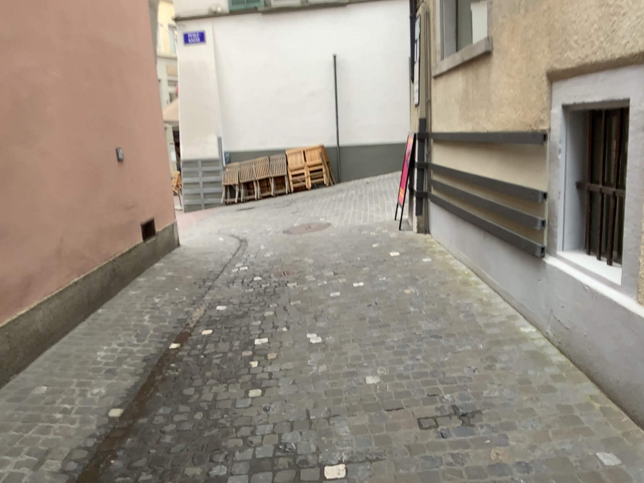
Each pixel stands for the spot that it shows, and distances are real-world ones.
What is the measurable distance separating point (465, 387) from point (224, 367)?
1.61m

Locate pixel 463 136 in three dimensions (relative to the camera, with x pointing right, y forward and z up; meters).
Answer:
(1.35, 4.92, 0.98)

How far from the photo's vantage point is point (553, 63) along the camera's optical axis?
10.2ft

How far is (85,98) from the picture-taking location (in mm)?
4727

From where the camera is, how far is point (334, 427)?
277 centimetres

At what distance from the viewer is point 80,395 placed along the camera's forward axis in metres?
3.35

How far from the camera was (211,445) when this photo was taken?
8.88ft

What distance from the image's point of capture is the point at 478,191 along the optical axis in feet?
14.9

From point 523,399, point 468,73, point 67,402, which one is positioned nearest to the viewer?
point 523,399

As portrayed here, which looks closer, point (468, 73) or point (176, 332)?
point (176, 332)

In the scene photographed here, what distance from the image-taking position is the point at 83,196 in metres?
4.55

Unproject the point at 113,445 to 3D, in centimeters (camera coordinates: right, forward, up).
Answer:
(-107, 281, -107)

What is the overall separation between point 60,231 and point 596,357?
3.78 m

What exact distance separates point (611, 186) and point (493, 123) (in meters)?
1.25

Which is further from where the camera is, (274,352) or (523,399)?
(274,352)

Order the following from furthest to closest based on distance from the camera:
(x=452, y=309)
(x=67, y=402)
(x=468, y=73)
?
(x=468, y=73)
(x=452, y=309)
(x=67, y=402)

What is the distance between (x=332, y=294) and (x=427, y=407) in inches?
78.5

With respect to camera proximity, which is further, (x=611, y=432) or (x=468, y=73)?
(x=468, y=73)

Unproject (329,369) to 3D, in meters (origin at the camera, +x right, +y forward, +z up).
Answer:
(0.08, 3.44, -0.83)

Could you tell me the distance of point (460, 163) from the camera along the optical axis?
4.99 metres

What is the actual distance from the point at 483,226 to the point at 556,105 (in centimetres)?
157

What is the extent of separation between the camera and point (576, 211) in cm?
321

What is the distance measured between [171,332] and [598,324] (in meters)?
3.15
